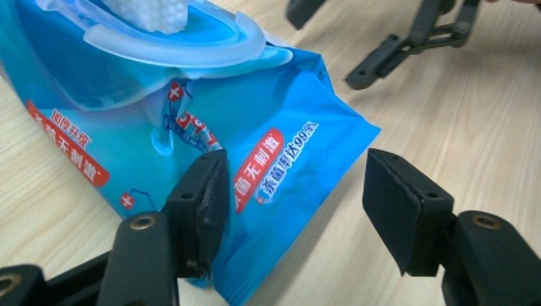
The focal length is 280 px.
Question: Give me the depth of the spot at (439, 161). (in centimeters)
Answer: 18.8 cm

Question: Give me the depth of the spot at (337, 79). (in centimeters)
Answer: 21.5 cm

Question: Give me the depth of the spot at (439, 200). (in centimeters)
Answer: 6.8 cm

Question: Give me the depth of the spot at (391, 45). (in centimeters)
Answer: 16.8 cm

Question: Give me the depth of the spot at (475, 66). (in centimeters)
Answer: 24.4 cm

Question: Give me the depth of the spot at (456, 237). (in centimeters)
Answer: 6.6 cm

